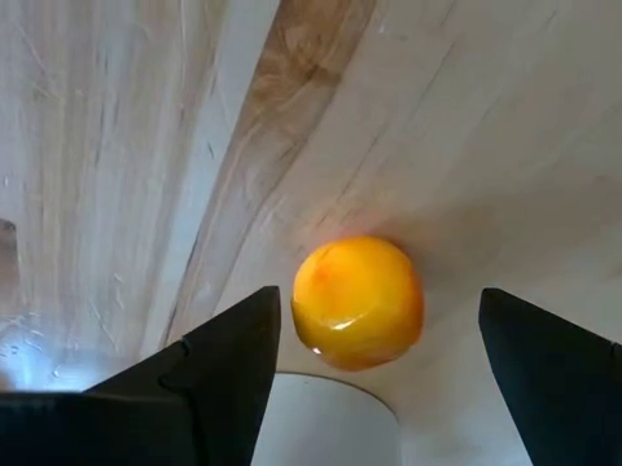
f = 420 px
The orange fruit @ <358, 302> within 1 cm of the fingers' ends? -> no
